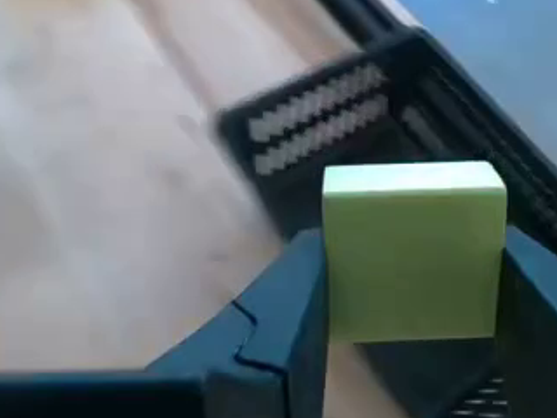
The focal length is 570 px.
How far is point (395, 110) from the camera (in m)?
0.29
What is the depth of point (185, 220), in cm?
26.1
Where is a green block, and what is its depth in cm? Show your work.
Location: (415, 215)
Endpoints: (412, 163), (418, 337)
Apparent span = √((418 - 412)² + (337 - 163)²) = 174 px
Real span ≈ 3.2 cm
Depth = focal length × real span / apparent span = 570 × 3.2 / 174 = 10.5 cm
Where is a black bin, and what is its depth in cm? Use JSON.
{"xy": [387, 107], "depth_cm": 29.2}
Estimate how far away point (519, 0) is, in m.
1.74
